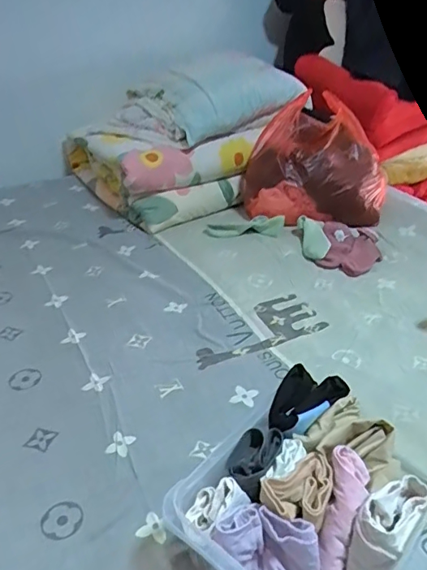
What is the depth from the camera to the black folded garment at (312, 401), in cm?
64.8
